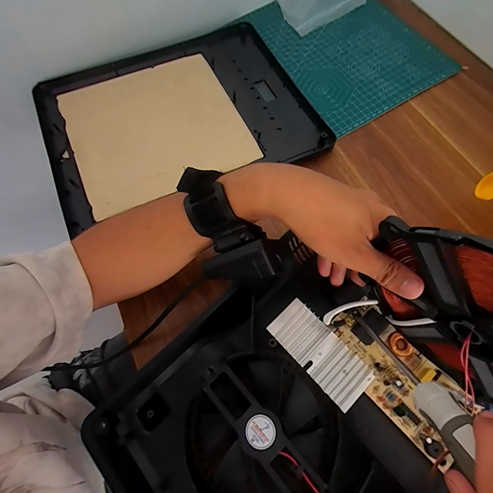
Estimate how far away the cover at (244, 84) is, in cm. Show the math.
Edges: (58, 202), (319, 114)
Actual span ≈ 39.3 cm
Apparent span = sqrt((319 - 58)^2 + (202 - 114)^2) = 275 px
Focal length ≈ 270 px
Depth = focal length * actual span / apparent span = 270 * 39.3 / 275 = 38.6 cm
